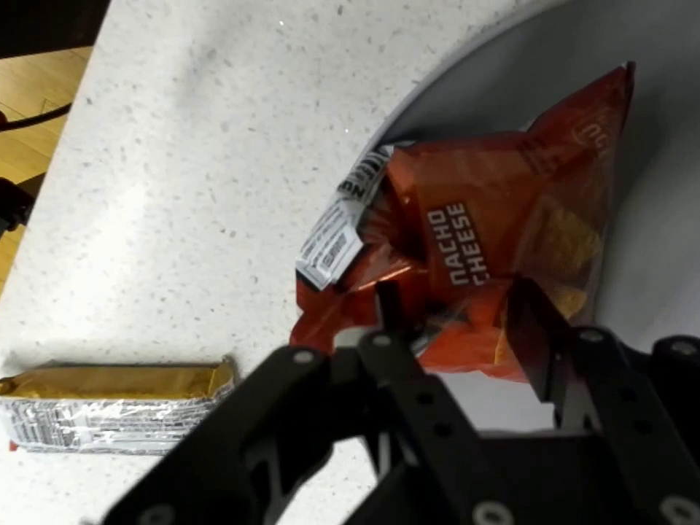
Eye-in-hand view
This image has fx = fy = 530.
**Need the farther of pixel [235, 103] and the red nacho cheese bag at [472, 196] from the camera.**
pixel [235, 103]

**Pixel [229, 40] — depth?**
7.8 in

**Order pixel [660, 163] and pixel [400, 396] by distance to the camera: which is closest?**
pixel [400, 396]

**Is the gap between the camera and pixel [641, 262] smaller than 6 in? True or false?**
false

**How far off is the red nacho cheese bag at [472, 196] from pixel [128, 437]?**
7.8 in

